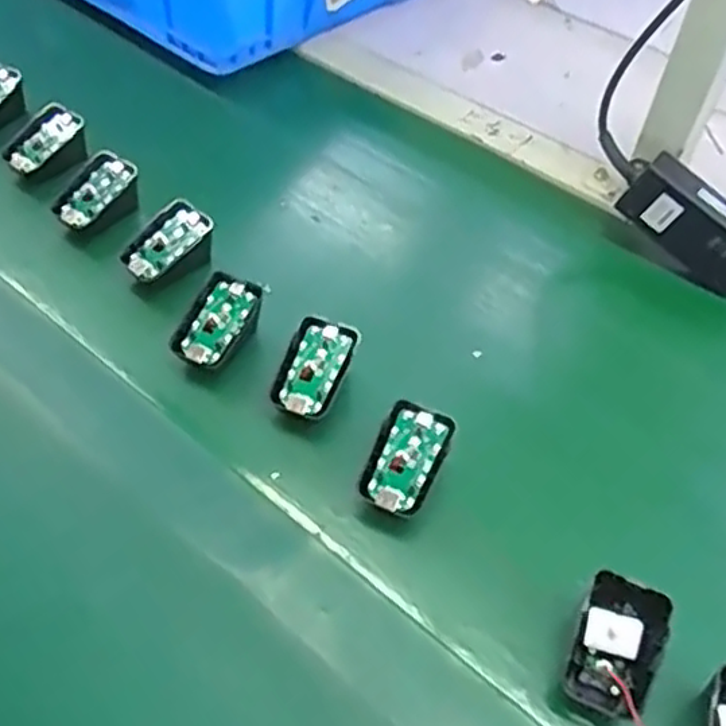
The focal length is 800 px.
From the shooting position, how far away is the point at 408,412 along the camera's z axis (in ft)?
1.657

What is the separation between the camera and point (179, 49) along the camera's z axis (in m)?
0.796

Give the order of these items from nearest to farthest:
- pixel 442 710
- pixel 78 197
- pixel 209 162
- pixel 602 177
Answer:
pixel 442 710
pixel 78 197
pixel 602 177
pixel 209 162

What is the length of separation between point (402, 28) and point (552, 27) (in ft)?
0.629

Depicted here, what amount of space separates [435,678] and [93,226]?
1.411ft

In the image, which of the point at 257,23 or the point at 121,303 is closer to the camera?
the point at 121,303

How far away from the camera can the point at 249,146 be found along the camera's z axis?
0.896 meters

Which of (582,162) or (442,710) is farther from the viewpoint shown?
(582,162)

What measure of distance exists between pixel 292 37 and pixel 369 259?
1.071ft

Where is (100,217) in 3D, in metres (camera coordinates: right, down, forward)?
(-0.210, -0.116, 0.635)

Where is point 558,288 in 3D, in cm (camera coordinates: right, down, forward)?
(16.7, -6.3, 69.3)

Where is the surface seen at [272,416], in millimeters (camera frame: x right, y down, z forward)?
(-62, 37, 551)

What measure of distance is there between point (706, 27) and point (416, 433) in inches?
14.26

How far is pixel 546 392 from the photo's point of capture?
71.7cm

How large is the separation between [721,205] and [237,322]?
1.230 feet

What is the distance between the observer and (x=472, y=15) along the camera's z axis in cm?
91.9

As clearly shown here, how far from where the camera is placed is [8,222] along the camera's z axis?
0.669 m

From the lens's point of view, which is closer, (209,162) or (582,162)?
(582,162)

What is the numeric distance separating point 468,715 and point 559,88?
26.35 inches

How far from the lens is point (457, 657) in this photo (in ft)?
1.432

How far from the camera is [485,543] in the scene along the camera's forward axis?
0.729 meters

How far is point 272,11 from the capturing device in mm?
799

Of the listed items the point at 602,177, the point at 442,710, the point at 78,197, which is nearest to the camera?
the point at 442,710
